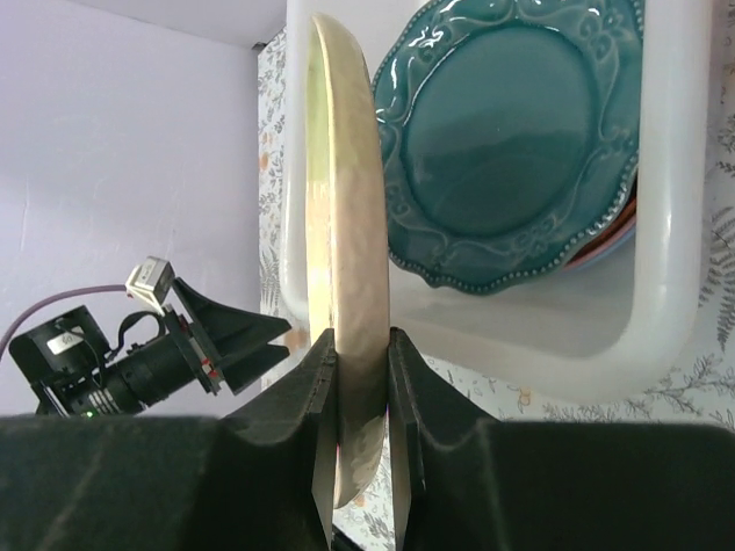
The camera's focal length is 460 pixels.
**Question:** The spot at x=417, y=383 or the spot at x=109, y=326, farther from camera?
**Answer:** spot at x=109, y=326

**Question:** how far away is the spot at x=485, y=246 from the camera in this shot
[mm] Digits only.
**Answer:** 286

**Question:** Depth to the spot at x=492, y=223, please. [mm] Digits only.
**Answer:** 287

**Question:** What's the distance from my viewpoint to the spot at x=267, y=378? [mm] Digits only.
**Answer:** 759

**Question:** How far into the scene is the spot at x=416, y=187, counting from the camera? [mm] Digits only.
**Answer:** 332

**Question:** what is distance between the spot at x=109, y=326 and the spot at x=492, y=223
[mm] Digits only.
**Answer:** 629

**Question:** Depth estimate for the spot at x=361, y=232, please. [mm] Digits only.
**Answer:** 115

